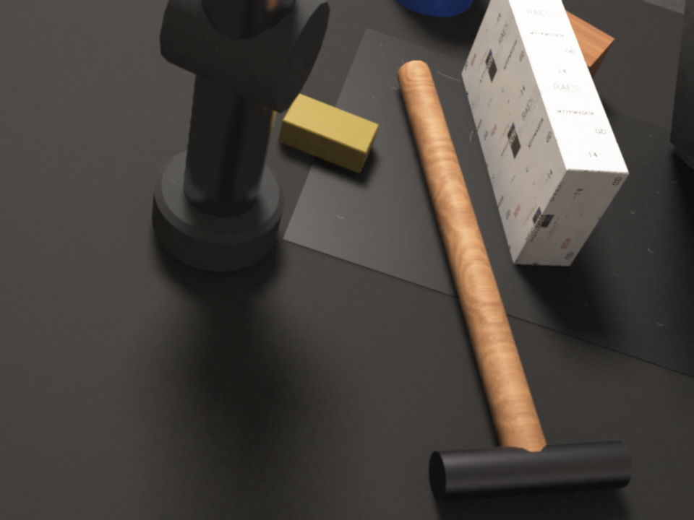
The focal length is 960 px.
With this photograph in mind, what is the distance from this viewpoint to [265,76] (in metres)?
0.462

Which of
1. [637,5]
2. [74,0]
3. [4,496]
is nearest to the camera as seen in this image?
[4,496]

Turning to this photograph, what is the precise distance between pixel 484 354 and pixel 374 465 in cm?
9.5

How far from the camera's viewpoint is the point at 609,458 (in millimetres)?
528

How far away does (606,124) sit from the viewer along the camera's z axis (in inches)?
23.53

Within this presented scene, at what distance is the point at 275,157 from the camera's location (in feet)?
2.139

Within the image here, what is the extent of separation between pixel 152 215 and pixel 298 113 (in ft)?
0.428

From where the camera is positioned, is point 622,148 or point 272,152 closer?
point 272,152

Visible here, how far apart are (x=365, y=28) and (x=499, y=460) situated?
15.27 inches

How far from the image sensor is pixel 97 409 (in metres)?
0.511

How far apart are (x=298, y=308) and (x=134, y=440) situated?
130 mm

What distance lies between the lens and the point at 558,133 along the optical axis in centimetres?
58.2

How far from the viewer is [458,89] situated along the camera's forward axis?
73.6 cm

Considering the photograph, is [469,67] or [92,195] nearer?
[92,195]

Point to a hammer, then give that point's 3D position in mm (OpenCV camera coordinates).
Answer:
[492,344], at (86, 50, 562)

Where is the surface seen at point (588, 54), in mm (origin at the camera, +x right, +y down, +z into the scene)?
(181, -154, 717)

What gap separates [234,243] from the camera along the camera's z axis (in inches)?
22.05

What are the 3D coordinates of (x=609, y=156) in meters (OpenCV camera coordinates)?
(0.160, -0.063, 0.580)
